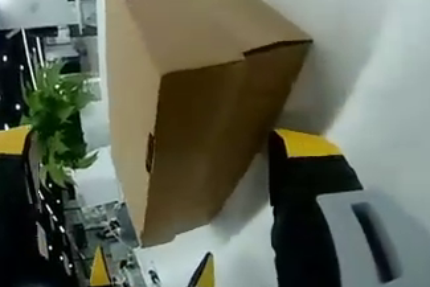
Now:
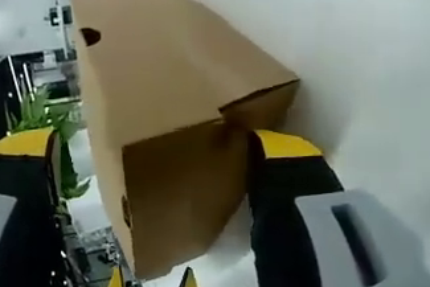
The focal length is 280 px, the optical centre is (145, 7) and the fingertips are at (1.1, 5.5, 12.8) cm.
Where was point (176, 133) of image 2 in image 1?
[205, 69]
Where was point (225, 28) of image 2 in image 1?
out of view
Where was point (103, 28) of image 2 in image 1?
out of view
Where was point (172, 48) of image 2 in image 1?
[201, 3]
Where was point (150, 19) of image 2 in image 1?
out of view
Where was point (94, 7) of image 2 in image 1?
out of view
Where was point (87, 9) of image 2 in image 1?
out of view
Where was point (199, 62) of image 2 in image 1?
[225, 16]
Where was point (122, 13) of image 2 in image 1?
out of view
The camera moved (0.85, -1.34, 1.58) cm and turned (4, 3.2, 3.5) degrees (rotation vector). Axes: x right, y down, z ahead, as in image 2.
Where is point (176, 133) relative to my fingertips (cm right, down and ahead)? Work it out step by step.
Match in image 1: (205, 69)
Lens distortion: too large to triangulate
Depth by eye ≈ 9.2 cm
Right of the camera ≈ 1.1 cm
Down from the camera ≈ 4.5 cm
From the fingertips = (right, down, depth) − fingertips = (1.1, 4.5, 9.2) − (1.1, 5.5, 12.8) = (0.0, -1.0, -3.6) cm
Between the fingers? maybe
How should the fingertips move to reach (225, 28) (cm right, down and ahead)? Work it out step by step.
Match in image 1: out of view, so can't triangulate
Depth by eye ≈ 17.2 cm
Right of the camera ≈ 5.1 cm
Down from the camera ≈ 1.3 cm
From the fingertips = (right, down, depth) − fingertips = (5.1, 1.3, 17.2) − (1.1, 5.5, 12.8) = (4.0, -4.2, 4.4) cm
Between the fingers? no
